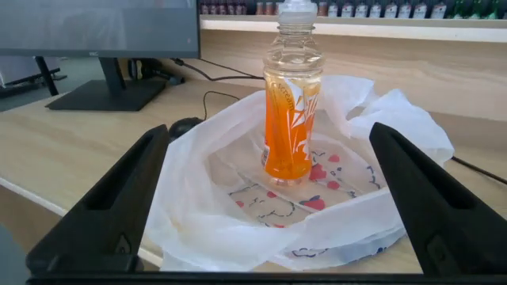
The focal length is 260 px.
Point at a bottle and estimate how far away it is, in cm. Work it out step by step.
Pixel: (295, 58)
Endpoints: (266, 92), (318, 93)
Size in the image = √((318 - 266)² + (93 - 92)²) = 52 px
Actual size ≈ 5.9 cm
Distance = focal length × actual size / size in the image = 260 × 5.9 / 52 = 29.5 cm
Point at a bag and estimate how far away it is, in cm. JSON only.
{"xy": [230, 222], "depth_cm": 24.8}
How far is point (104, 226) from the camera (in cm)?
7.0
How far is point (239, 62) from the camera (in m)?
0.681
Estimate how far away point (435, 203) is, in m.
0.078
